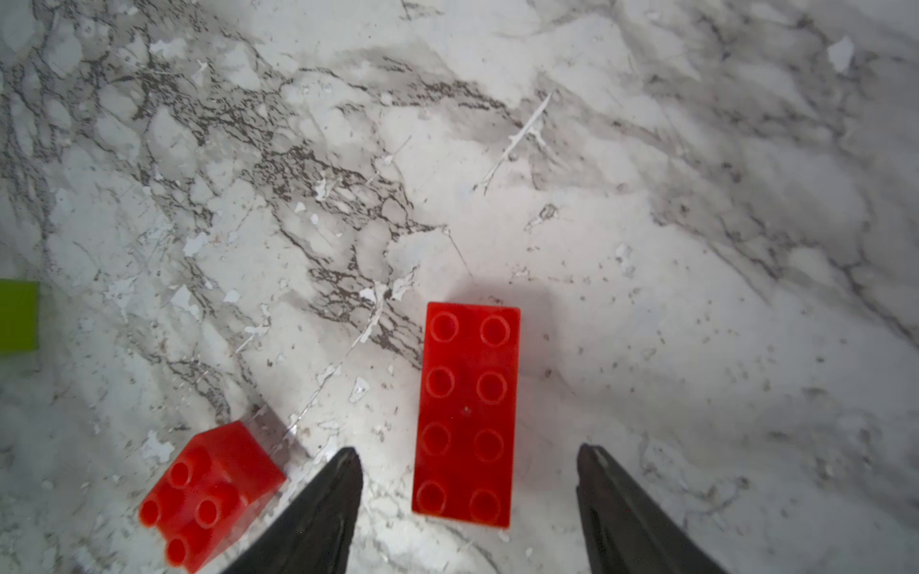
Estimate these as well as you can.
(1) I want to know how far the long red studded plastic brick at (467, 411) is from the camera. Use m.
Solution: The long red studded plastic brick at (467, 411) appears at a camera distance of 0.103 metres.
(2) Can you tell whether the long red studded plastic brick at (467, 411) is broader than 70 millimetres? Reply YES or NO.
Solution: NO
